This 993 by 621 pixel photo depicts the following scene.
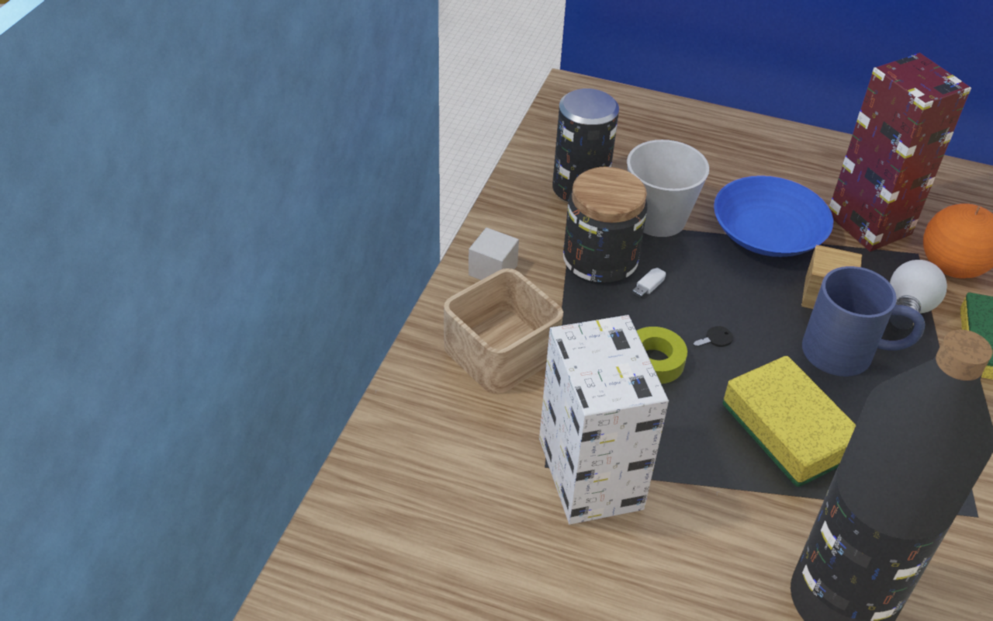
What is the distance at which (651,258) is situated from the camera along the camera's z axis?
3.975ft

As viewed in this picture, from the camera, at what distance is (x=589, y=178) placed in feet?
3.762

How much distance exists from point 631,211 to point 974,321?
1.218 feet

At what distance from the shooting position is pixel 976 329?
3.664 ft

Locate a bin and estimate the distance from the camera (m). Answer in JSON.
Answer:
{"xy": [500, 325], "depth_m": 1.128}

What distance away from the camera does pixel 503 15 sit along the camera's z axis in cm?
296.8

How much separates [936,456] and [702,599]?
269 millimetres

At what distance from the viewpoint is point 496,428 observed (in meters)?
1.038

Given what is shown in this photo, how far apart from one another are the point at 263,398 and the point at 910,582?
2.397ft

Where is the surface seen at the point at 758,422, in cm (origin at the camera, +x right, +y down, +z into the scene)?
(24.4, 10.4, 102.1)

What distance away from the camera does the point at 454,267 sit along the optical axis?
1192mm

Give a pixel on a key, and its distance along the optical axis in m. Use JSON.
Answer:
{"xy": [716, 337], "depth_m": 1.126}

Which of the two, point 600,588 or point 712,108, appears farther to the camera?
point 712,108

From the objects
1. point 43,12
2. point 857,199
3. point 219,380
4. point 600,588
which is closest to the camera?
point 43,12

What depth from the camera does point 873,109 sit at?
3.784 ft

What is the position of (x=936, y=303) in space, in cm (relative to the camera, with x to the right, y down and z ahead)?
(45.6, -0.8, 113.5)

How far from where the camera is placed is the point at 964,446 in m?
0.723

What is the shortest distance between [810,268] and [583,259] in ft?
0.794
